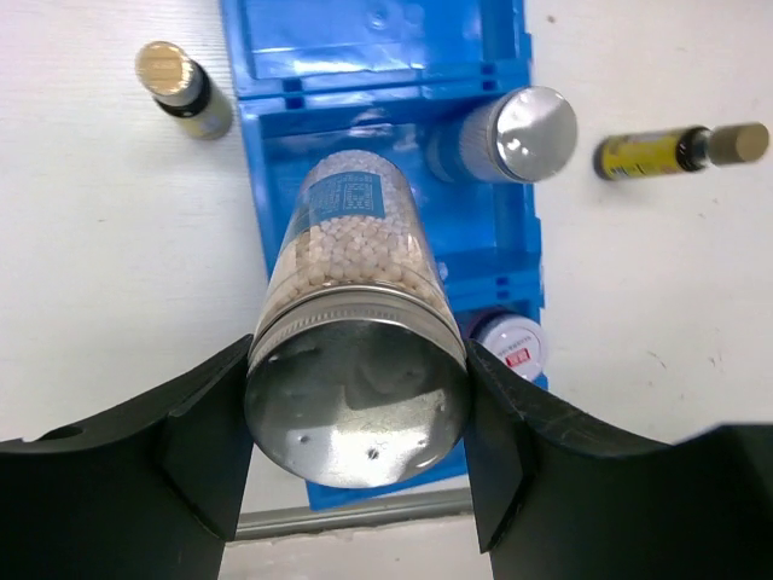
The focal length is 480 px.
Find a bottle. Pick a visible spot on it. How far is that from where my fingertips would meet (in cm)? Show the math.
Where the fingertips would meet: at (360, 348), depth: about 14.9 cm
Bottle: at (685, 150), depth: about 37.1 cm
Ahead = object depth - fingertip depth = 37.1 - 14.9 = 22.2 cm
Right of the fingertips: about 24.9 cm
Down from the fingertips: about -13.1 cm
Total distance = sqrt(ahead^2 + right^2 + down^2) = sqrt(22.2^2 + 24.9^2 + (-13.1)^2) = 35.8 cm
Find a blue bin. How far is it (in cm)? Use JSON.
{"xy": [333, 75], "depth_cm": 30.8}
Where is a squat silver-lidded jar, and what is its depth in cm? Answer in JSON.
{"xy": [358, 398], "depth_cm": 11.8}
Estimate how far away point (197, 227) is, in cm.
41.4
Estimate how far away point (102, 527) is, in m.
0.064
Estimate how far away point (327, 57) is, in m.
0.403
